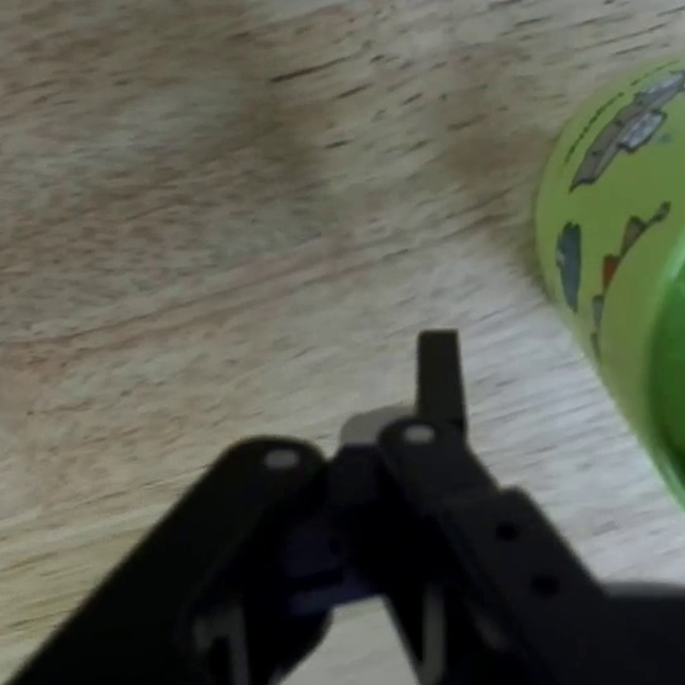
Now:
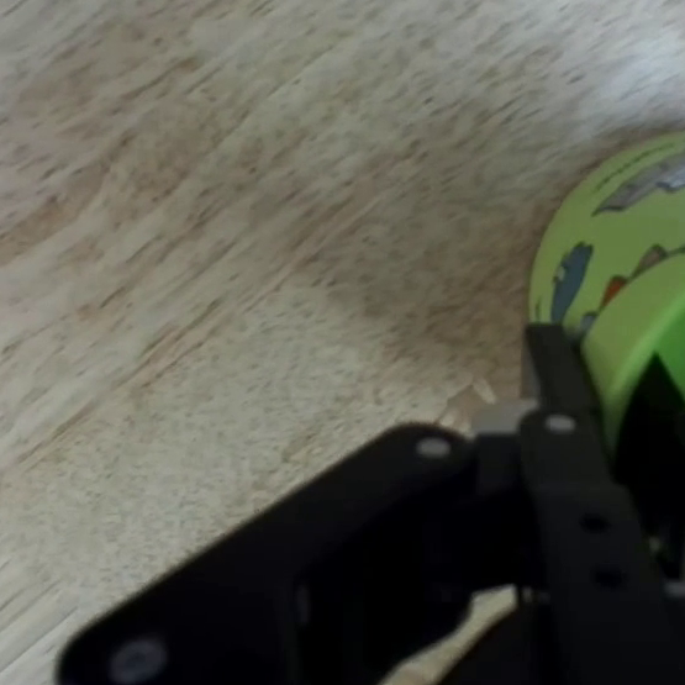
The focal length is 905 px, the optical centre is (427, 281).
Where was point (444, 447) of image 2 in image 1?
on the gripper
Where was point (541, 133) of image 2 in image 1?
[73, 125]
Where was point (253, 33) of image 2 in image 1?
out of view
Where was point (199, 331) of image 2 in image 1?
out of view
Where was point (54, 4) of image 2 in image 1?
out of view
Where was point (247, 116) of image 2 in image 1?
out of view
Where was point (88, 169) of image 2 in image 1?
out of view
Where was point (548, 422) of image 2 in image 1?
on the gripper
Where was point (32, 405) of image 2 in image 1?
out of view
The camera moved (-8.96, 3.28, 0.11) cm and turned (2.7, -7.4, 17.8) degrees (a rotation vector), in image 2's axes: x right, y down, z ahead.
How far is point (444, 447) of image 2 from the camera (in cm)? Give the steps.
Match in image 1: it moves with the camera, so can't triangulate
Depth ≈ 12.1 cm
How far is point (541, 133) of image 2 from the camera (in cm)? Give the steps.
Match in image 1: (73, 125)
Lens distortion: small
Corrected for the turn = (73, 125) rotated by (-2.7, 7.4, -17.8) degrees = (179, 266)
Shift in x = 179 − 541 = -362 px
Pixels from centre = 179 − 427 = -248 px
Depth = (focal length × move right − pixels from centre × move ahead) / shift = (905 × (-8.96) − (-248) × 0.11) / (-362) = (-8108.8 − (-27.28)) / (-362) = -8081.52 / (-362) = 22.3 cm
